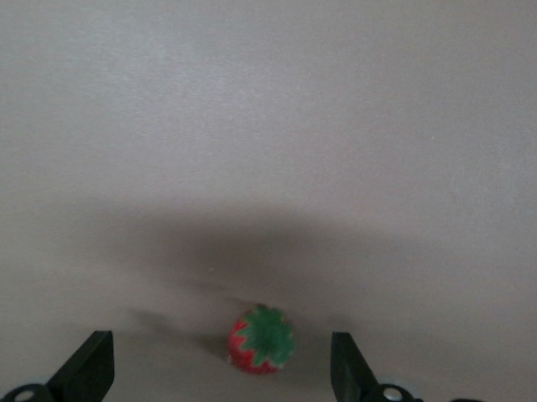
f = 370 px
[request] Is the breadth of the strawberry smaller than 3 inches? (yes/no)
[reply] Yes.
